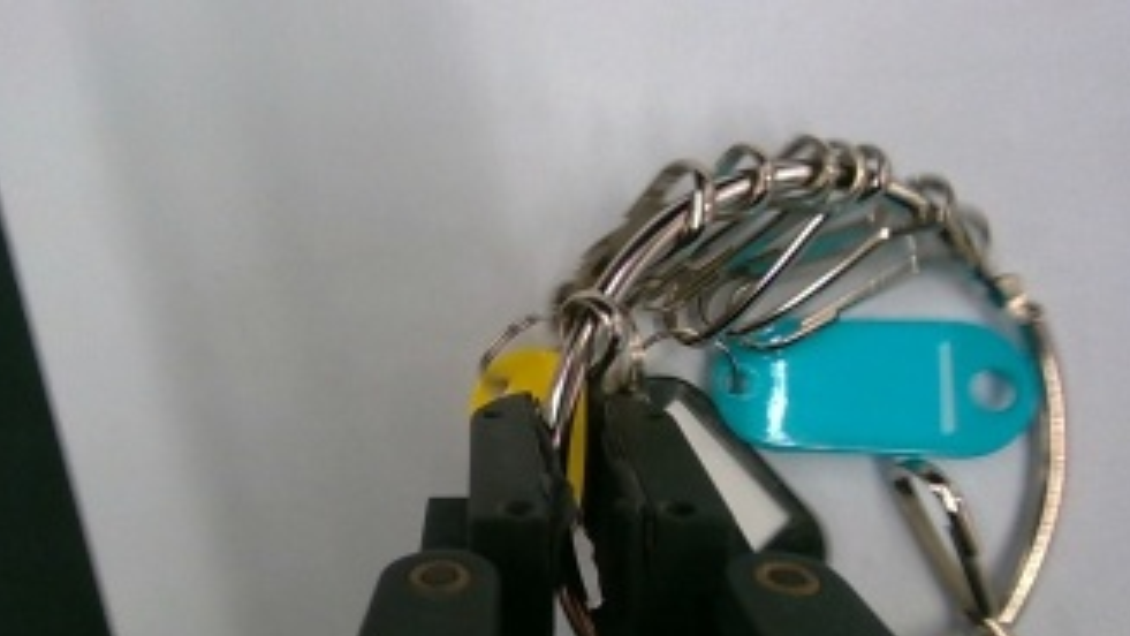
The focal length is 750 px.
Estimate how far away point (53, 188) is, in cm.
14.3
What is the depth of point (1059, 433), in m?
0.12
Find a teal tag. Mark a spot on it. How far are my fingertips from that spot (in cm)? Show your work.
Where the fingertips would meet: pixel (562, 458), depth ~ 11.2 cm
Teal tag: pixel (889, 388), depth ~ 11.9 cm
Forward = object depth - fingertip depth = 11.9 - 11.2 = 0.7 cm
Right of the fingertips ~ 5.2 cm
Down from the fingertips ~ -1.1 cm
Total distance = sqrt(forward**2 + right**2 + down**2) = sqrt(0.7**2 + 5.2**2 + (-1.1)**2) = 5.4 cm
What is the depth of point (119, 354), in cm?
14.6
